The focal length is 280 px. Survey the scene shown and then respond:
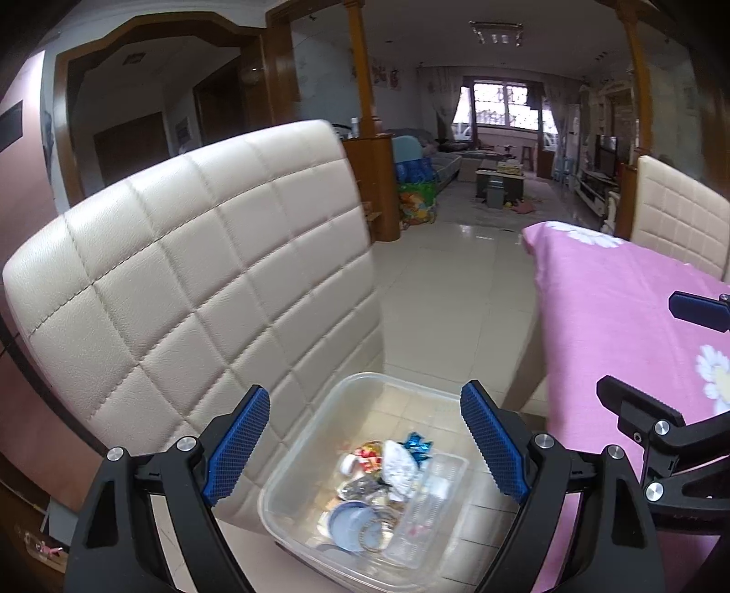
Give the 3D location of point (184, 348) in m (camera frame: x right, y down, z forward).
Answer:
(-0.140, 0.030, 0.184)

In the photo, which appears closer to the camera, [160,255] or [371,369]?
[160,255]

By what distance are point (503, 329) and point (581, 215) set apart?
270.4cm

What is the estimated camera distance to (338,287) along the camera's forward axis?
1.135 feet

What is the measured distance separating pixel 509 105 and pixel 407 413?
5.974m

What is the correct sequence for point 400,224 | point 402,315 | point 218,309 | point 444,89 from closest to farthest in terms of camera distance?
1. point 218,309
2. point 402,315
3. point 400,224
4. point 444,89

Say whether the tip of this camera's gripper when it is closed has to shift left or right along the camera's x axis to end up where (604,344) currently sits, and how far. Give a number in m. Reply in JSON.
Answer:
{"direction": "right", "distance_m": 0.235}

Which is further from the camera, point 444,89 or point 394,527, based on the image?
point 444,89

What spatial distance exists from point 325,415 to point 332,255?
0.209 m

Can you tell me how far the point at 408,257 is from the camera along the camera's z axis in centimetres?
198.5

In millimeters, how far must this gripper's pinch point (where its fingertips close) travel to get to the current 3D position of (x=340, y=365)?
261

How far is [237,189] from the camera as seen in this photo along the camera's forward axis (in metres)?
0.216

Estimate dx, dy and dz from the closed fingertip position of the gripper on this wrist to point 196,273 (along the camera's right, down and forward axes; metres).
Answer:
(-0.133, -0.063, 0.063)

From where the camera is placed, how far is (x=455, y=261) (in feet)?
6.126

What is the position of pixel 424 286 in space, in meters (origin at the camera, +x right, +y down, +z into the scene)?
(0.362, -0.142, 1.669)

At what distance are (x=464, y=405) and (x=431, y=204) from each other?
256.0 cm

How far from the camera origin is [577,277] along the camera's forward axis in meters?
0.291

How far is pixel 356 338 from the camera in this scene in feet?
1.326

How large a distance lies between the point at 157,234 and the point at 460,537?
0.526 m

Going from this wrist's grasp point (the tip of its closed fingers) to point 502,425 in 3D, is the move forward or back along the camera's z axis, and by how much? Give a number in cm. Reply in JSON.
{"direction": "back", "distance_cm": 5.3}

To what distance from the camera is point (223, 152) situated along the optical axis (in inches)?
8.10

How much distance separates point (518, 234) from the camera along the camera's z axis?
215.5 cm

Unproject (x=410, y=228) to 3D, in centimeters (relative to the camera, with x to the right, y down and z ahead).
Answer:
(41.1, -71.9, 240.0)

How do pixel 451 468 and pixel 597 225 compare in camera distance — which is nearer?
pixel 451 468

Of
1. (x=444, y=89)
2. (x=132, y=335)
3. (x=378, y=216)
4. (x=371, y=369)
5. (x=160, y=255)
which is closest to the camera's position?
(x=132, y=335)

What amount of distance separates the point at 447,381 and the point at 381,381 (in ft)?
2.649

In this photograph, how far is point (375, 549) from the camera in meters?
0.273
